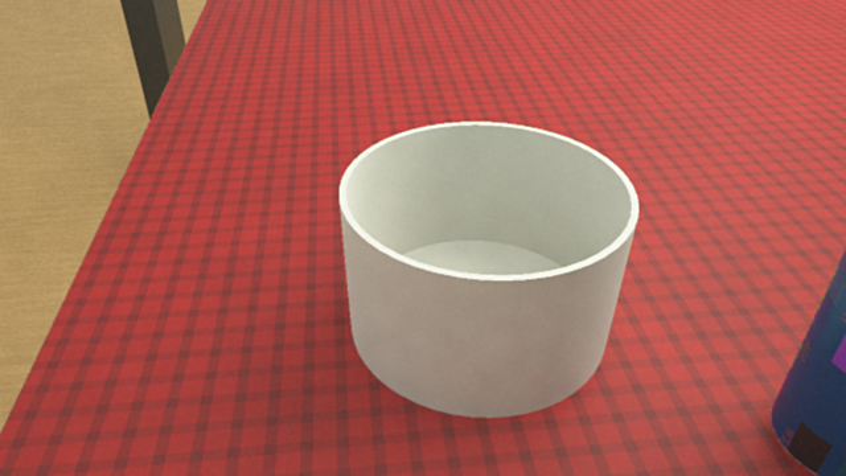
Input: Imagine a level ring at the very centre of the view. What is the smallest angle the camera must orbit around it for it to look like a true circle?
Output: 54 degrees.
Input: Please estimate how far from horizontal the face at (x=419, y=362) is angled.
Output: 89 degrees.
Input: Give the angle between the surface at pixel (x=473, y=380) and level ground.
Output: 89 degrees.
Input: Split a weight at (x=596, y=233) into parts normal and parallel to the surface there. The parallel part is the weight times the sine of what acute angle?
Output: 89 degrees.
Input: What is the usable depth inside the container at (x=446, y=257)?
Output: 7.3 cm.
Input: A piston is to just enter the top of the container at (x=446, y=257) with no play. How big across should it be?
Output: 12.5 cm.
